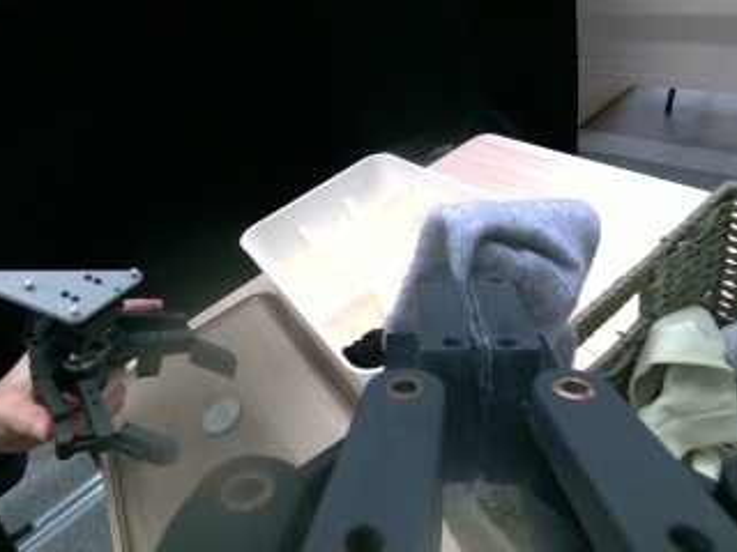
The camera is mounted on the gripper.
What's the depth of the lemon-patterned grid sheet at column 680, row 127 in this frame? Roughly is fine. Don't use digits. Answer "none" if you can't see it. none
Find the depth of the pale sock at column 673, row 373. Roughly is fine. Don't use digits. Answer "none" if you can't see it. twenty-six centimetres
Can you see the divider box? yes
